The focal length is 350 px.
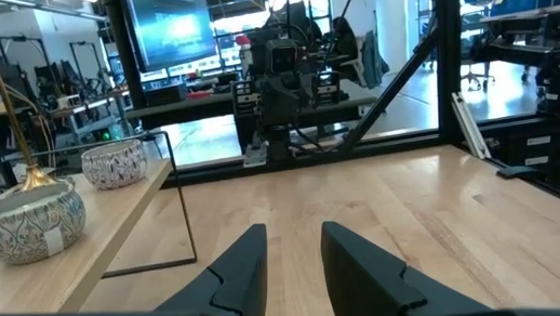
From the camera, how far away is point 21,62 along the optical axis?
4250mm

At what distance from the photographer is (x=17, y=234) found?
0.195m

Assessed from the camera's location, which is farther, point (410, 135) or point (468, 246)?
point (410, 135)

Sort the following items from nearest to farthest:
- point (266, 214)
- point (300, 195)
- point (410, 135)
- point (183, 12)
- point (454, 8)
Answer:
point (266, 214) < point (300, 195) < point (454, 8) < point (410, 135) < point (183, 12)

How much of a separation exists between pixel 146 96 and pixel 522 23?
1018mm

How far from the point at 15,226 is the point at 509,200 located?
0.560 metres

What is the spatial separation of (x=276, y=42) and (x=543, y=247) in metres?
0.450

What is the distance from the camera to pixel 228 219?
22.45 inches

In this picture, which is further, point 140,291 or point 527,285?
point 140,291

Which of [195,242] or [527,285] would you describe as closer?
[527,285]

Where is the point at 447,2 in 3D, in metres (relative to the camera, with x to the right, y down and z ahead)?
(0.312, -0.290, 0.686)

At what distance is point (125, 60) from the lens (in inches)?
40.31

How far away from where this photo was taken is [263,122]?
0.745 meters

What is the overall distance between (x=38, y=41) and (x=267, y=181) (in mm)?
5125

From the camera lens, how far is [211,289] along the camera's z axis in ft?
0.208

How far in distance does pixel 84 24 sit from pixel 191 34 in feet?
15.399

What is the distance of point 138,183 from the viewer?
1.118ft

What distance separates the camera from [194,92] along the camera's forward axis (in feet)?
3.929

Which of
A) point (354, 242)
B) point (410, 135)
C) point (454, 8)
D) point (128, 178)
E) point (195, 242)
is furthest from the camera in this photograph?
point (410, 135)

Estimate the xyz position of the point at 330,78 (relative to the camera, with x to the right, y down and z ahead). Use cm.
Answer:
(8.8, -14.1, 63.6)

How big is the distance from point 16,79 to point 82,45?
1045 millimetres

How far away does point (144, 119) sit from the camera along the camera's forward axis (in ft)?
3.635

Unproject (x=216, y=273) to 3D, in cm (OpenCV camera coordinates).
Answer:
(-1.3, 2.4, 7.0)
